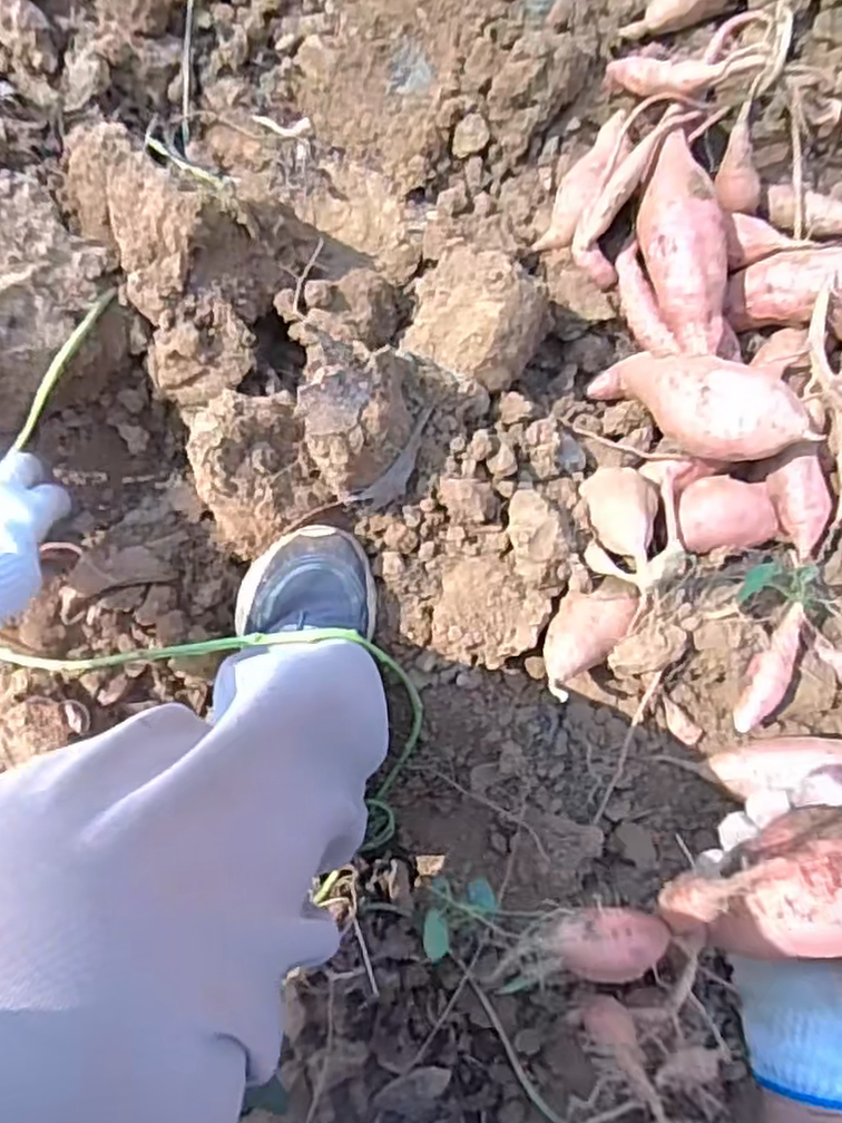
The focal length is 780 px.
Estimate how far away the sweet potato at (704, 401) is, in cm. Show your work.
Opposite edges: (594, 379), (821, 438)
True size ≈ 19.0 cm
Size in pixels = √((821 − 594)² + (438 − 379)²) = 235 px
Depth = focal length × true size ÷ size in pixels = 780 × 19.0 ÷ 235 = 63.1 cm
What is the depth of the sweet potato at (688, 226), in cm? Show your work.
Opposite edges: (682, 128), (682, 352)
True size ≈ 19.1 cm
Size in pixels = 352 − 128 = 224 px
Depth = focal length × true size ÷ size in pixels = 780 × 19.1 ÷ 224 = 66.5 cm
